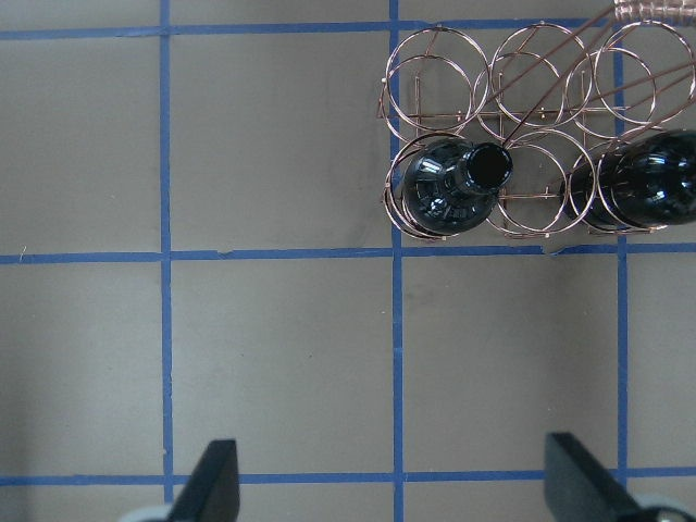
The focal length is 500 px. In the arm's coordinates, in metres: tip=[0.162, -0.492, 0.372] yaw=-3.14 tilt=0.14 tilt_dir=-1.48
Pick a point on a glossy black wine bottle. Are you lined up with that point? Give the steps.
Glossy black wine bottle: pixel (460, 206)
Where the gripper would land: (368, 331)
Error right in the picture ≈ 0.062 m
Error up in the picture ≈ 0.104 m
Picture right, in the arm's axes = (cos(yaw), sin(yaw)) = (cos(-3.14), sin(-3.14)) = (-1.000, -0.002)
Picture up, in the arm's axes = (-sin(yaw), cos(yaw)) = (0.002, -1.000)
Move = error right × picture right + error up × picture up = 0.062 × (-1.000, -0.002) + 0.104 × (0.002, -1.000) = (-0.062, -0.104) m
Goal = tip + move = (0.162, -0.492) + (-0.062, -0.104) = (0.100, -0.596) m
Length of the move = √((-0.062)² + (-0.104)²) = 0.121 m
Lined up (within 0.02 m)? 0.121 ≥ 0.02, so no
